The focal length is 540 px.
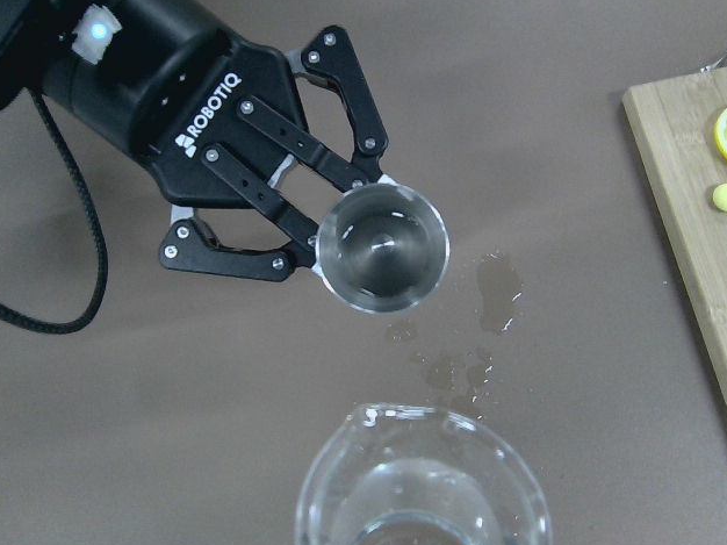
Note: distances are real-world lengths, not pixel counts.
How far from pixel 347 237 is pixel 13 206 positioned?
1.311 ft

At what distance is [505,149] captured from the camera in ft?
1.42

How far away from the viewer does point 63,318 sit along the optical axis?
434mm

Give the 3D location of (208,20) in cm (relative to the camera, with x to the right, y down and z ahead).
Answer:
(-6.5, -10.7, 22.6)

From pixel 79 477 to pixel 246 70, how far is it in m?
0.34

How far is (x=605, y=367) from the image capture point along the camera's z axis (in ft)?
1.27

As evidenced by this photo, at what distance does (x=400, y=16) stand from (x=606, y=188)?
9.06 inches

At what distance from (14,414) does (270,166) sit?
13.09 inches

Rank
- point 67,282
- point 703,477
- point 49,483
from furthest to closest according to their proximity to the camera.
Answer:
1. point 67,282
2. point 49,483
3. point 703,477

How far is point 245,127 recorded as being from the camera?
0.784ft

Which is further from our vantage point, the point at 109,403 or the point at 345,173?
the point at 109,403

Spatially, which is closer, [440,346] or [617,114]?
[440,346]

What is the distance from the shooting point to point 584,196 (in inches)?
16.44

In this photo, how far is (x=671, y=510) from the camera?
36.3 cm

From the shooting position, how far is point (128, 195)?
17.90 inches

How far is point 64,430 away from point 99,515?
0.228ft

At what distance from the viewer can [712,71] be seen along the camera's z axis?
1.348 feet

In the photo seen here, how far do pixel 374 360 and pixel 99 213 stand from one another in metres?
0.26

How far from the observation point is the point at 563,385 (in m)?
0.39

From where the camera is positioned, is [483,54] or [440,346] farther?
[483,54]

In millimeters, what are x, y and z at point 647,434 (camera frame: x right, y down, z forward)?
(199, 113, 375)

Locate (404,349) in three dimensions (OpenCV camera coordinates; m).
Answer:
(0.031, 0.058, 0.404)

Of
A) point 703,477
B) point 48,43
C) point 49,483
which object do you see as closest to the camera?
point 48,43
